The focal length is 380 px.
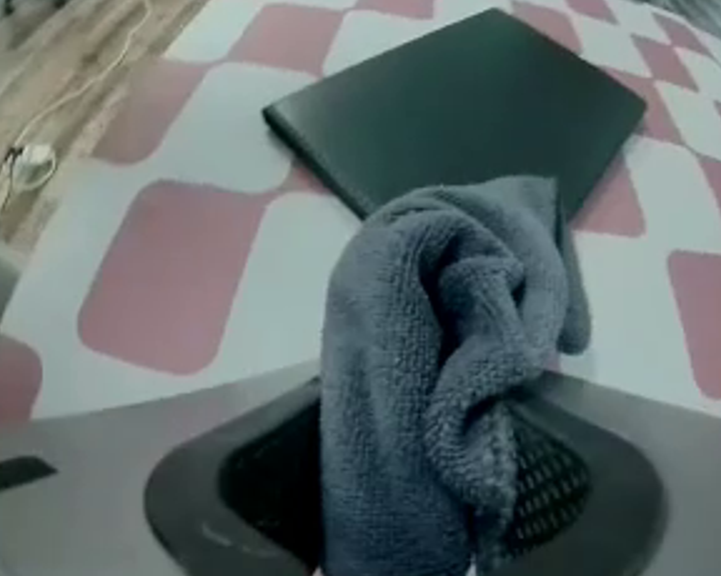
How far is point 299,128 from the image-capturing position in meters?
0.174

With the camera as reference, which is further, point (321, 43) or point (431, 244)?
point (321, 43)

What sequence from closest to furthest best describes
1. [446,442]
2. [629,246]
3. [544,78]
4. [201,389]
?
[446,442]
[201,389]
[629,246]
[544,78]

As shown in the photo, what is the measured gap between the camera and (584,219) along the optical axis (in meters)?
0.178

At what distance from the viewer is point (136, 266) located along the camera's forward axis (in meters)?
0.158

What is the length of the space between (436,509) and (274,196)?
0.141 m

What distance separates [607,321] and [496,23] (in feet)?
0.737

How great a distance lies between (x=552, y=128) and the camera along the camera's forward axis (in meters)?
0.184

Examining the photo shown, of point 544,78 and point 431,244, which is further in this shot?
point 544,78

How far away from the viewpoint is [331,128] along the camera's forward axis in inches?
6.91

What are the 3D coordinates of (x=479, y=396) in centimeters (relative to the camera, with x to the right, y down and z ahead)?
(2.4, 2.3, 7.9)

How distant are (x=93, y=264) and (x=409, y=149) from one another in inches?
6.14

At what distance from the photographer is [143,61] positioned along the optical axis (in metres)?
1.241

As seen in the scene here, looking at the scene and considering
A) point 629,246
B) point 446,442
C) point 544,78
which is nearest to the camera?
point 446,442

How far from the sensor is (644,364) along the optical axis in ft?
0.493

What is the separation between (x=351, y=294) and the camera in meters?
0.087

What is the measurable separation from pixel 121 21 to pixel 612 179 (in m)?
2.058

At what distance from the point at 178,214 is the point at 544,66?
9.57 inches

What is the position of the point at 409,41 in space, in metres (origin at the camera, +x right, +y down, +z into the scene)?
(0.029, -0.157, 0.206)

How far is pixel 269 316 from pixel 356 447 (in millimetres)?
84

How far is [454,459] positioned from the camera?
0.260ft

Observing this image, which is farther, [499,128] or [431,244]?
[499,128]

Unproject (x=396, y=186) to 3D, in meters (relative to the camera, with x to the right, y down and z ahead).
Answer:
(0.016, -0.045, 0.165)
